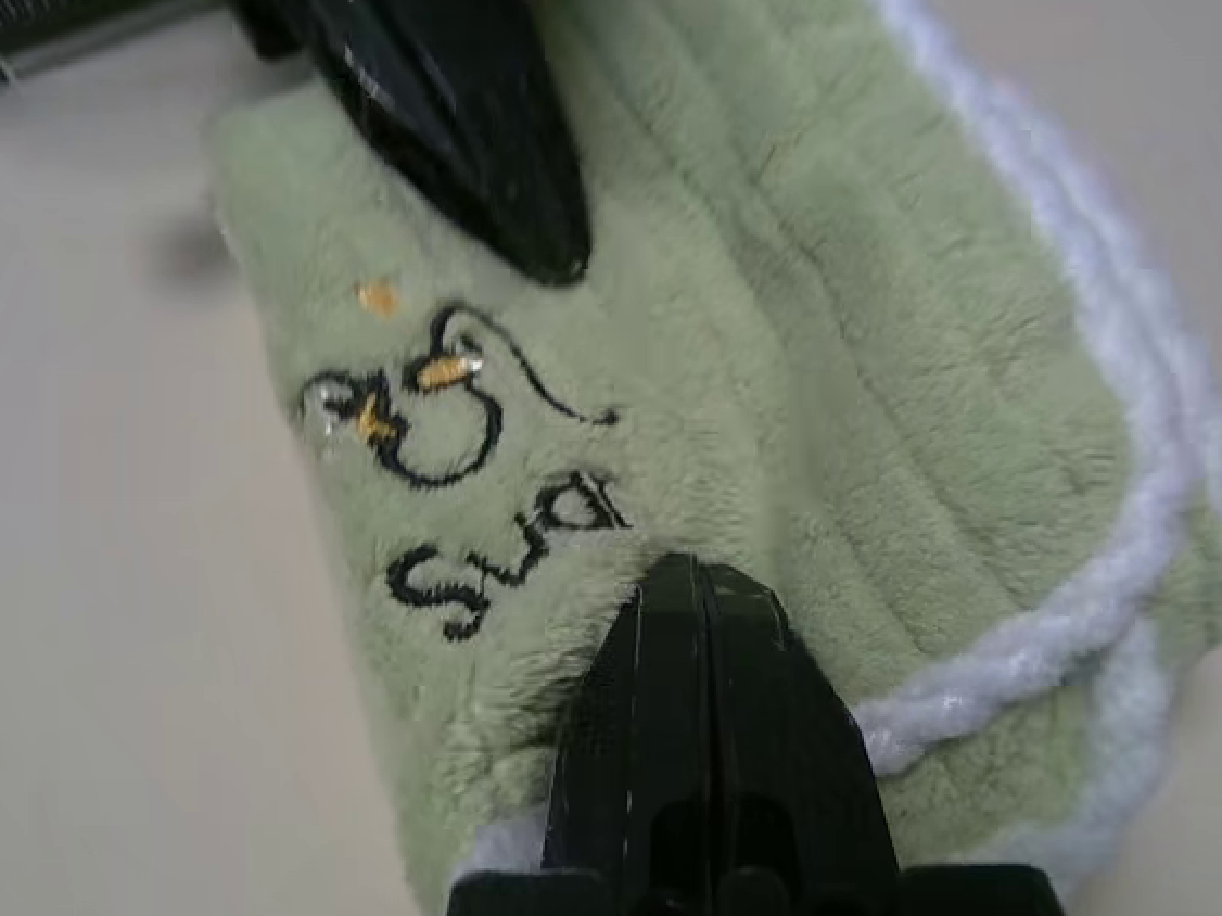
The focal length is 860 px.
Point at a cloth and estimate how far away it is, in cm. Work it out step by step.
Location: (867, 361)
Endpoints: (344, 575), (1183, 334)
Size in the image = sqrt((1183 - 344)^2 + (575 - 334)^2) = 873 px
Physical size ≈ 11.5 cm
Depth = focal length * physical size / size in the image = 860 * 11.5 / 873 = 11.3 cm
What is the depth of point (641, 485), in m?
0.117
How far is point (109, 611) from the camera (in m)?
0.137
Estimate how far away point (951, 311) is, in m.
0.112
